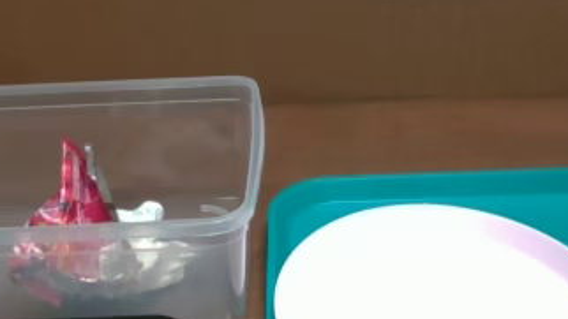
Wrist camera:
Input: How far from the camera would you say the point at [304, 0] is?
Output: approximately 574 millimetres
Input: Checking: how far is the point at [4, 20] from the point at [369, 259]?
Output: approximately 472 millimetres
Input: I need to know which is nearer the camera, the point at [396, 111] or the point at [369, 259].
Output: the point at [369, 259]
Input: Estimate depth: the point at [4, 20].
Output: approximately 599 millimetres
